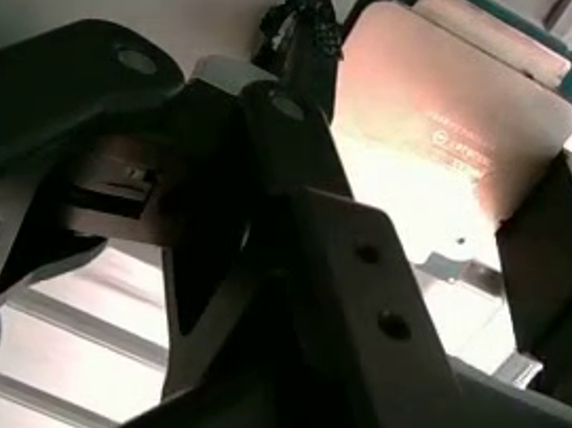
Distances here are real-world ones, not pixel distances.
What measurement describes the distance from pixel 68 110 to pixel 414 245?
0.081m

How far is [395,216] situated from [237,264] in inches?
2.37

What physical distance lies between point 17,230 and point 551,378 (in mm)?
77

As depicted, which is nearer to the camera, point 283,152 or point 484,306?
point 283,152

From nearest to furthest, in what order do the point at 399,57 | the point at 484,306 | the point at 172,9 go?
the point at 399,57, the point at 172,9, the point at 484,306

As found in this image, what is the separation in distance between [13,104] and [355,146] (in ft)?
0.221

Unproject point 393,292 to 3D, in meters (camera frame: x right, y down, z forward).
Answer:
(0.011, 0.008, 0.086)

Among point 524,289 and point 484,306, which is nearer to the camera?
point 524,289

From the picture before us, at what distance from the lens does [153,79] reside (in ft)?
0.355

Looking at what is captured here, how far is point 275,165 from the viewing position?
10.0 centimetres

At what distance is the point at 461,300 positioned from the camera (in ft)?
0.814

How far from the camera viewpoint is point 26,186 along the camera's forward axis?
97 mm

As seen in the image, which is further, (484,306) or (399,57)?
(484,306)

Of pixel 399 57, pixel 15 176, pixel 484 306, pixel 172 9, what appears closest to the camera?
pixel 15 176

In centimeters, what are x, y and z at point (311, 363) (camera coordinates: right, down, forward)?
(0.3, 1.4, 8.0)

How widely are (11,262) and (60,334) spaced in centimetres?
17.7

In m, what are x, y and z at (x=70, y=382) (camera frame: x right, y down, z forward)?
(-0.070, 0.055, 0.286)

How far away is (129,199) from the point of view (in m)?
0.110

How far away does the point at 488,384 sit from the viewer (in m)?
0.089

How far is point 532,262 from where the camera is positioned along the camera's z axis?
14.2 cm

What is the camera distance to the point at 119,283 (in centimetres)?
26.1

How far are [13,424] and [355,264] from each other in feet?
0.800

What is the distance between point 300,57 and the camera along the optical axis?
0.431 feet
